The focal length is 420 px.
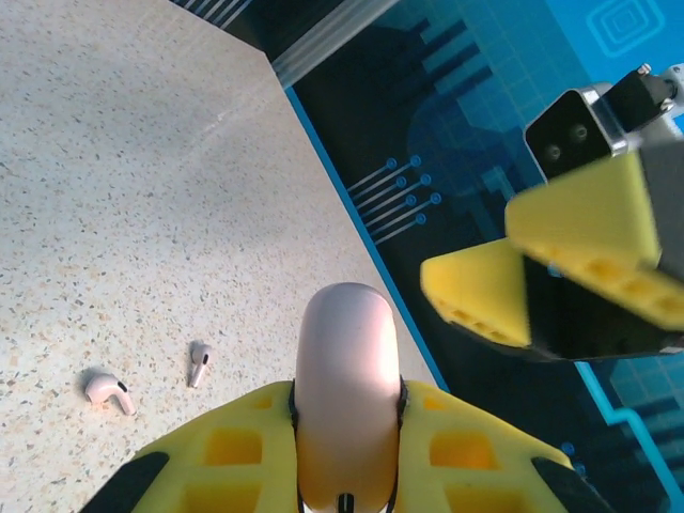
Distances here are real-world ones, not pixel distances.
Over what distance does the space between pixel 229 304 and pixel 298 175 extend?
294 mm

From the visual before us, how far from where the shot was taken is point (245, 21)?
0.631 meters

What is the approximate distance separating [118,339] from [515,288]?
0.240 meters

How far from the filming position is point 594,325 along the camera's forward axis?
0.190m

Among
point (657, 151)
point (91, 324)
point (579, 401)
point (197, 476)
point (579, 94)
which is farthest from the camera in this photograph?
point (579, 401)

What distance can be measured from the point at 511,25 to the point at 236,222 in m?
0.530

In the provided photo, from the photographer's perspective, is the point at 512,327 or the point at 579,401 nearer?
the point at 512,327

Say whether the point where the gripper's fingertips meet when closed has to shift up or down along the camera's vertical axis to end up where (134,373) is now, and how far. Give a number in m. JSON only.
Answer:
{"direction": "down", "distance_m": 0.040}

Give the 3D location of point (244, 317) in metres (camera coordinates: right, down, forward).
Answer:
(-0.087, 0.055, 0.371)

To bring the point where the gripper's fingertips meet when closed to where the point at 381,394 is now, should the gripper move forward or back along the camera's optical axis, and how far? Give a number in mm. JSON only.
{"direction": "back", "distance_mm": 18}

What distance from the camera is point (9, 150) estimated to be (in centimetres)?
26.1

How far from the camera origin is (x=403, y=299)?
753mm

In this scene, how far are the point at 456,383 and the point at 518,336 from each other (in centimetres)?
57.3

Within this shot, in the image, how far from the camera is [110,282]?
0.913ft

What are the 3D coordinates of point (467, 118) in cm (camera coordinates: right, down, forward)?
(20.5, -22.4, 67.5)

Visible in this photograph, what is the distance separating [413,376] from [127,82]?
509 millimetres

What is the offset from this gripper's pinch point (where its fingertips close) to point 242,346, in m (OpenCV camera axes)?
(-0.086, 0.043, 0.260)

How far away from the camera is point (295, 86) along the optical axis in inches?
31.05

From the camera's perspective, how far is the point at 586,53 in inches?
23.59

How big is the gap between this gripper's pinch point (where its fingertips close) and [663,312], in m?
0.106

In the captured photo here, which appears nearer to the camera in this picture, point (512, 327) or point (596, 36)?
point (512, 327)

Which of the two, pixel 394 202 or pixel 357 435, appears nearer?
pixel 357 435

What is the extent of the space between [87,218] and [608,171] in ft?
0.993

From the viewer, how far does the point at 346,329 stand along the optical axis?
8.0cm

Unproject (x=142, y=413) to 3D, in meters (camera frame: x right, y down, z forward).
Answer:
(-0.123, 0.097, 0.255)

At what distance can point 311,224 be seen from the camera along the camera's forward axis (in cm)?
56.7

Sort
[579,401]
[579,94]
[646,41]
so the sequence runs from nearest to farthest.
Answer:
[579,94], [646,41], [579,401]
